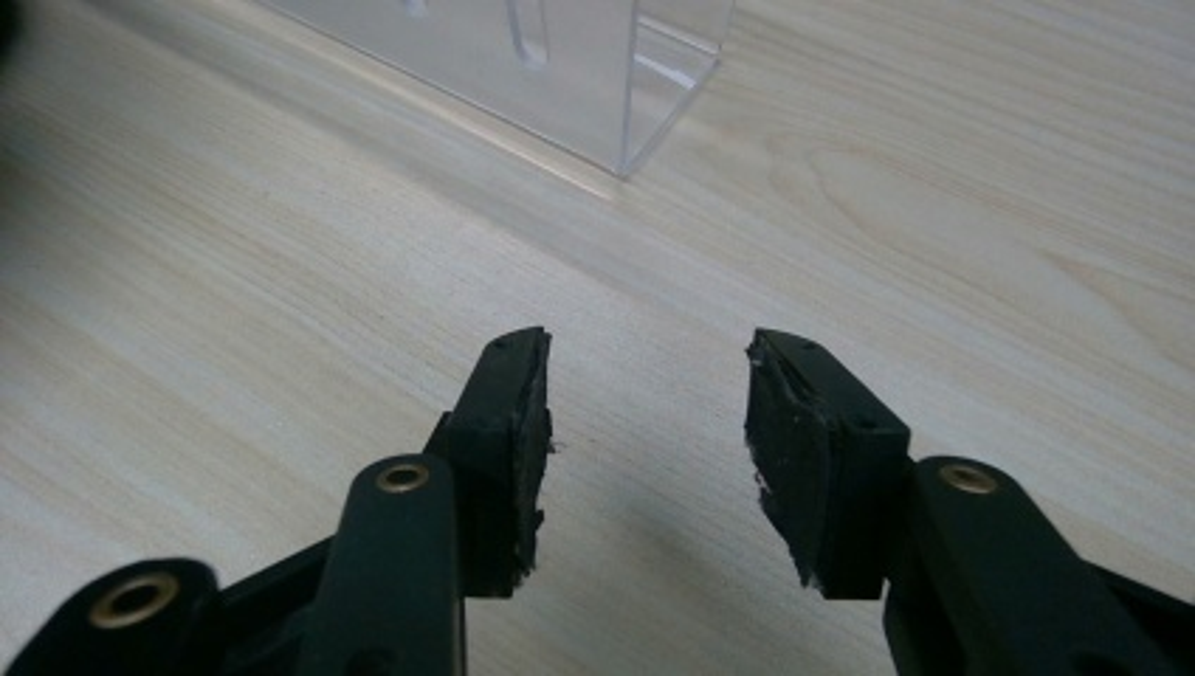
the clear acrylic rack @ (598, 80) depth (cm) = 15.2
